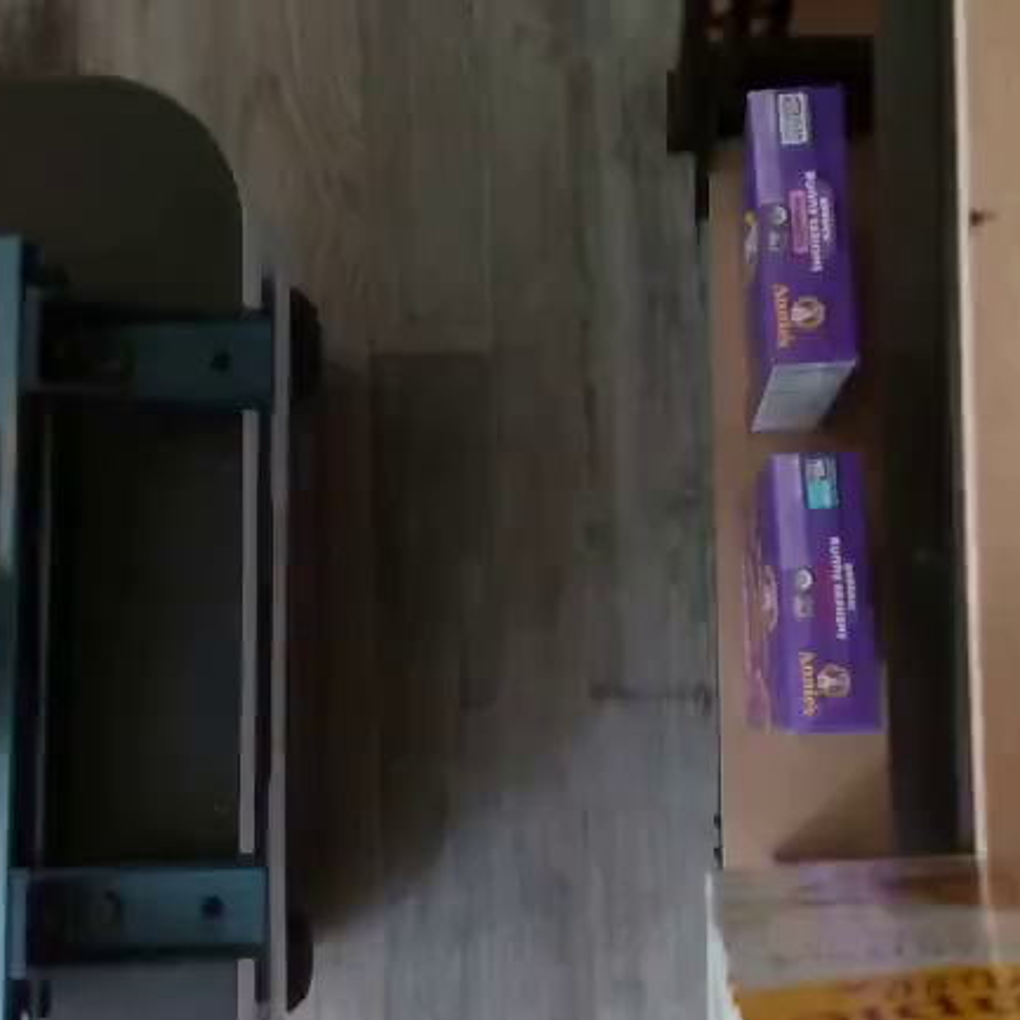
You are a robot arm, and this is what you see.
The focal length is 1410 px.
### How far away from the viewer does the chocolate box at [795, 241] sit? [cm]
Approximately 70.4 centimeters.

### Tell me how wide the chocolate box at [795, 241] is. [cm]
Approximately 5.6 centimeters.

